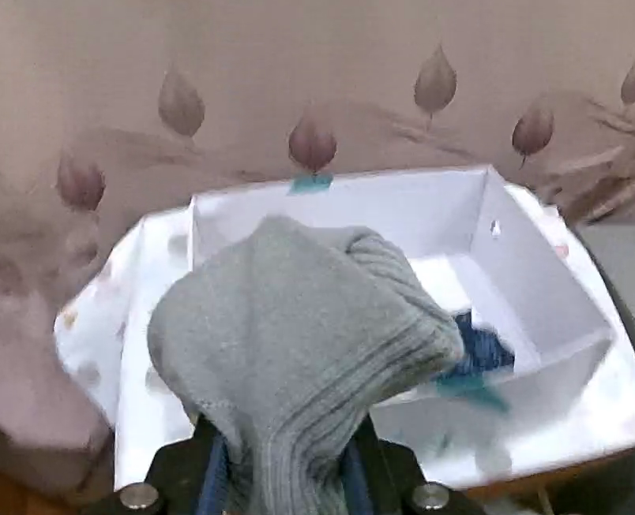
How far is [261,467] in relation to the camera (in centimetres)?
10.2

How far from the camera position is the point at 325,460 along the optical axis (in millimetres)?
104

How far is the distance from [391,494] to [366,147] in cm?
56.0

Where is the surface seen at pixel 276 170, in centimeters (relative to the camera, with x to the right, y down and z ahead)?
(-5.2, -11.2, 61.2)

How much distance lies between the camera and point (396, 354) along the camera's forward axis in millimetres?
107

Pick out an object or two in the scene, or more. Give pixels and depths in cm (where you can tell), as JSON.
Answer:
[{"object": "leaf-print sheet", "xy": [211, 5], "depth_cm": 44.1}, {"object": "open white box", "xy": [527, 233], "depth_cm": 41.7}, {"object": "grey ribbed knit garment", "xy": [291, 312]}]

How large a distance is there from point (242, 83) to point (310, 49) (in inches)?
3.38

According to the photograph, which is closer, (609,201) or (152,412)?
(152,412)

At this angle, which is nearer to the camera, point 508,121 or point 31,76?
point 31,76

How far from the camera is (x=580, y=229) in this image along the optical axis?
627 millimetres

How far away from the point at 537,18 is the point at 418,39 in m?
0.152

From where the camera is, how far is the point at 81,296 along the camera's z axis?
58.7 cm

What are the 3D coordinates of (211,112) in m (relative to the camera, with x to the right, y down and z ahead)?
(-0.122, -0.170, 0.537)

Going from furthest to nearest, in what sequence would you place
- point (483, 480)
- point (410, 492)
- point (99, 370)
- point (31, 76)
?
point (99, 370)
point (31, 76)
point (483, 480)
point (410, 492)

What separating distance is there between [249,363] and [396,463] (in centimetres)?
4.1

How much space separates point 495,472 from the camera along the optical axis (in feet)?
1.101

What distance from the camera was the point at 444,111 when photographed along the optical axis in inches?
22.60

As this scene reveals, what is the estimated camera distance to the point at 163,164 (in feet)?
1.897
